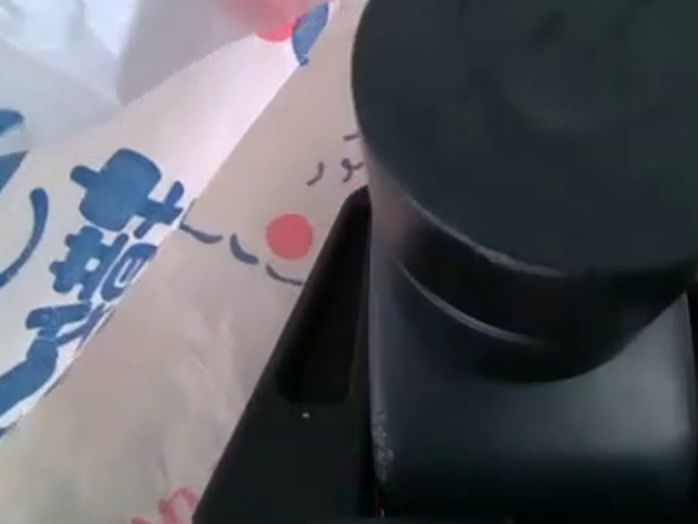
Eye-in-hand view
Given point (563, 491) and the black cap at (575, 99), return the one closer to the camera. Return JSON. Answer: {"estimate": "black cap at (575, 99)"}
Between point (335, 449) and the black cap at (575, 99), what's the distance (inches)? A rough figure will do. Return JSON. Answer: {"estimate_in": 2}
What's the camera depth reading for point (335, 449) (inches)? A rough figure will do. Return JSON. Answer: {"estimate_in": 3}
Seen from the camera, which is farther off, point (527, 25) or point (459, 421)? Return JSON. Answer: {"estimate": "point (459, 421)"}
